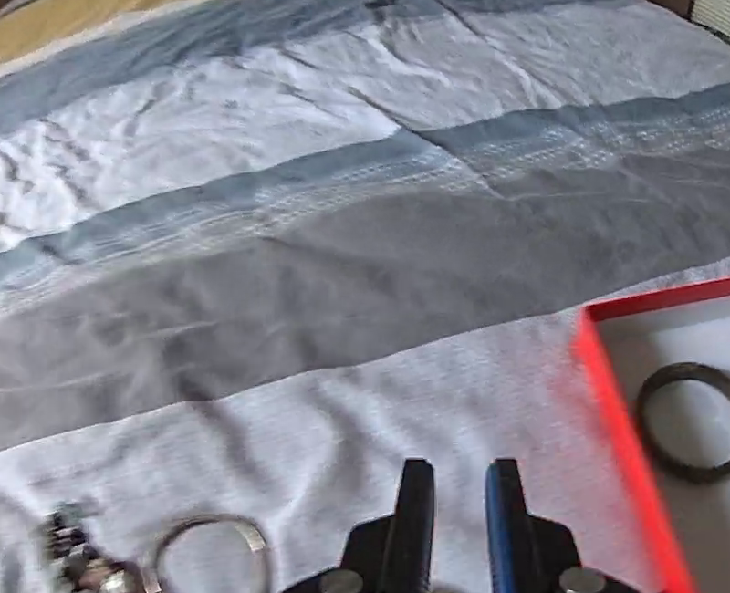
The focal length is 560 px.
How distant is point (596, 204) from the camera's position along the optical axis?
16.15 inches

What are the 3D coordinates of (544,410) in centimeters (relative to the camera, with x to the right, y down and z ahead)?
(9.9, 6.4, 29.5)

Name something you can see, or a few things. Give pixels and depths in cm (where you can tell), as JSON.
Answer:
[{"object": "striped bed cover", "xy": [286, 171], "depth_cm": 50.4}, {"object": "dark bangle", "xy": [696, 369]}, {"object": "silver bangle", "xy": [213, 523]}, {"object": "red box", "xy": [637, 473], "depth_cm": 24.0}]

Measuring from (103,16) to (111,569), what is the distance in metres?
1.14

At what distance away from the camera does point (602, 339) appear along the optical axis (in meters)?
0.31

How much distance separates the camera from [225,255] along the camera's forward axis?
0.43m

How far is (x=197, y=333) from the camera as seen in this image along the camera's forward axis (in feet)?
1.23

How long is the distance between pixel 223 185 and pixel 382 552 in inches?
18.19

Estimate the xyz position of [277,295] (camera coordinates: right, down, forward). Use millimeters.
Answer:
(-61, -1, 390)

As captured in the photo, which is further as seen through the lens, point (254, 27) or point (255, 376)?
point (254, 27)

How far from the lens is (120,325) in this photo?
38.9 centimetres

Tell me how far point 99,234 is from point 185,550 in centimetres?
32.0

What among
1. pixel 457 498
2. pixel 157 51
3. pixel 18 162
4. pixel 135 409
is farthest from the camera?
pixel 157 51

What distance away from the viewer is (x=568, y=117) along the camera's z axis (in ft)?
1.69

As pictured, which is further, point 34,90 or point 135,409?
point 34,90

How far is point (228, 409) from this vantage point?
0.33m

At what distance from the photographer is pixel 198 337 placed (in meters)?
0.37
